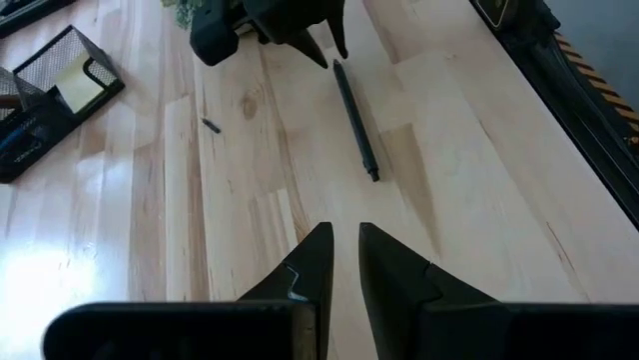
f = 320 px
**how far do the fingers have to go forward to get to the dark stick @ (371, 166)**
6.6in.

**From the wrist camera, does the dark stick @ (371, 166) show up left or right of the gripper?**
Right.

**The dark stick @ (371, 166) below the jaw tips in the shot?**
No.

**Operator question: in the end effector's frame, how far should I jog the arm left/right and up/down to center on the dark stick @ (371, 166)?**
1.3in to the right and 1.0in down.

